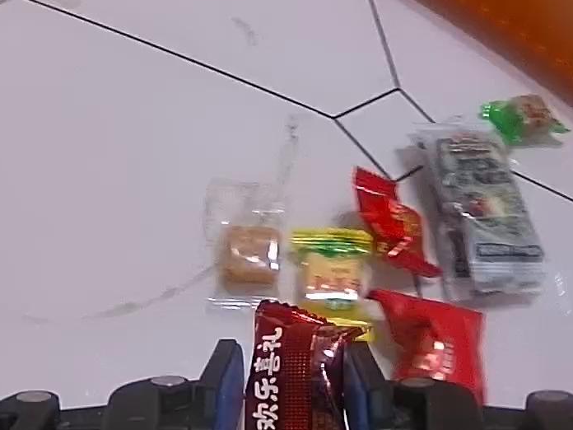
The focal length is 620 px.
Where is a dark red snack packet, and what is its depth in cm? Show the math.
Pixel: (395, 224)
Edges: (370, 171), (416, 274)
Size in the image = √((416 - 370)² + (274 - 171)²) = 113 px
True size ≈ 4.6 cm
Depth = focal length · true size / size in the image = 620 · 4.6 / 113 = 25.2 cm
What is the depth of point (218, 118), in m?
0.29
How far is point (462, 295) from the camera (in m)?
0.25
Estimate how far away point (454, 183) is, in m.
0.26
